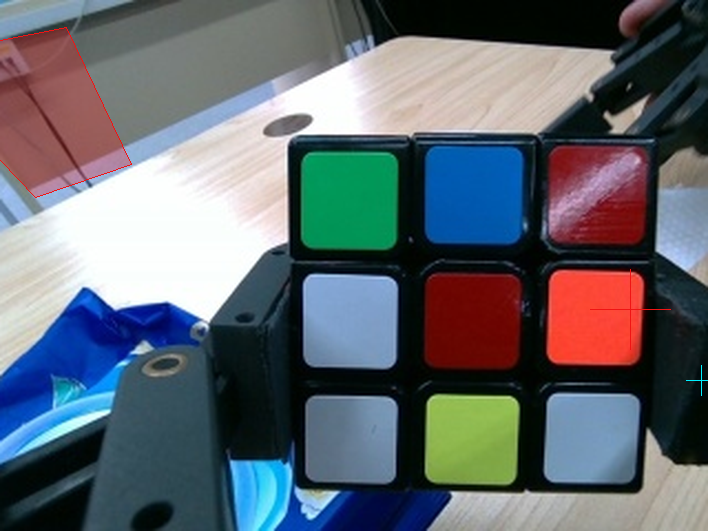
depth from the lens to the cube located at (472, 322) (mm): 80
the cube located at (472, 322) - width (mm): 60
